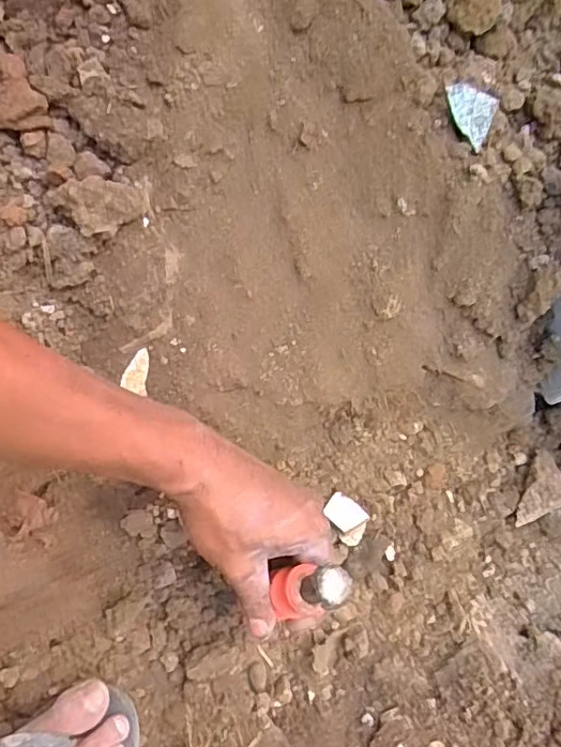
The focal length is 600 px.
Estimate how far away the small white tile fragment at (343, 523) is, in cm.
50.9
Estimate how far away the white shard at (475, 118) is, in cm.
42.0
